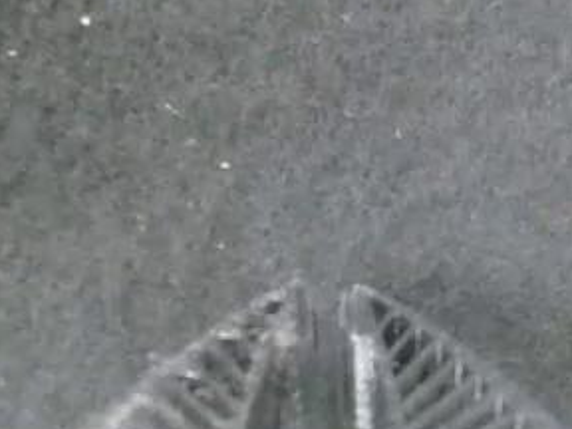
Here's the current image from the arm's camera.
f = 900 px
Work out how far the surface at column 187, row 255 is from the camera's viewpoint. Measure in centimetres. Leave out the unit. 13.4
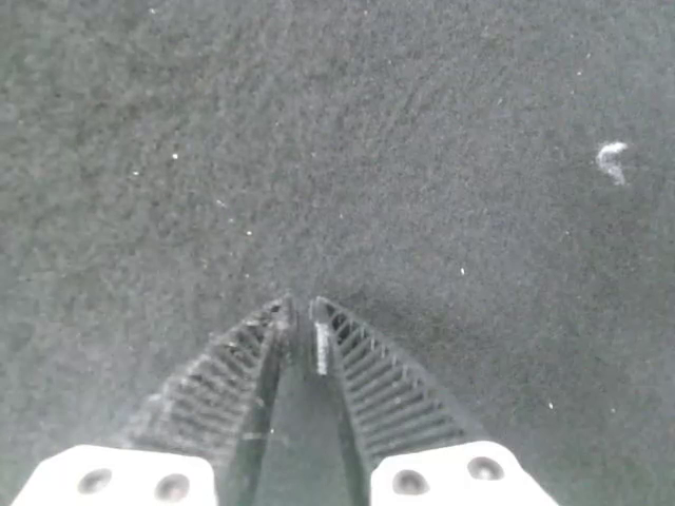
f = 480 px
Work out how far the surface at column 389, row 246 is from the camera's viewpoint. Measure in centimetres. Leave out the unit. 13.5
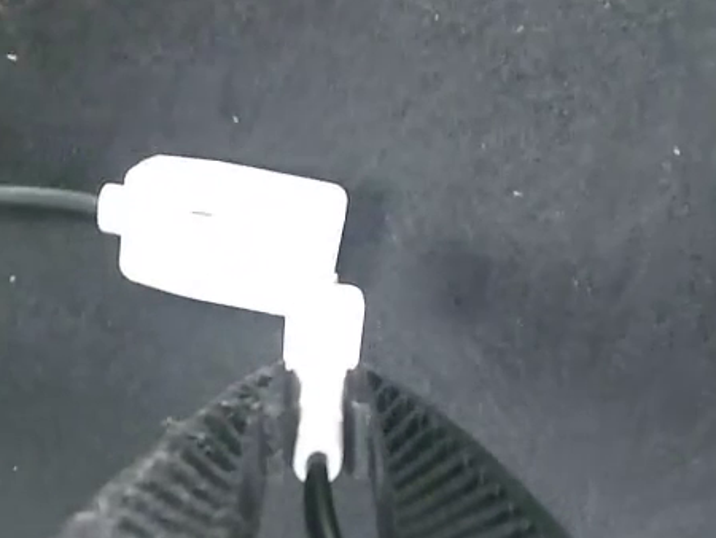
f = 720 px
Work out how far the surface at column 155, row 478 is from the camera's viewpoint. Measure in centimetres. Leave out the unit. 9.9
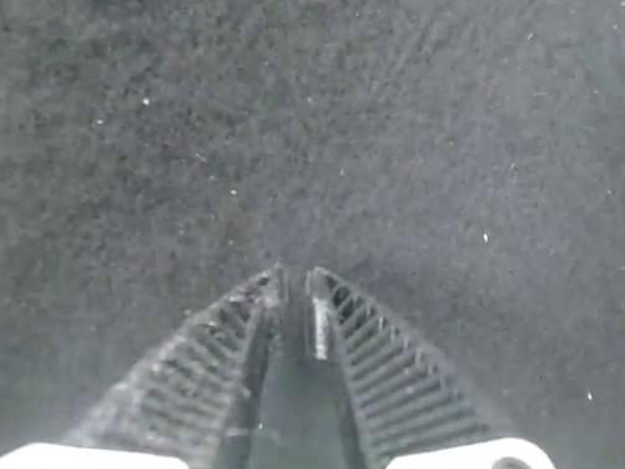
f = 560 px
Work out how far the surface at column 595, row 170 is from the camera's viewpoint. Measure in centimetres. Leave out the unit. 14.2
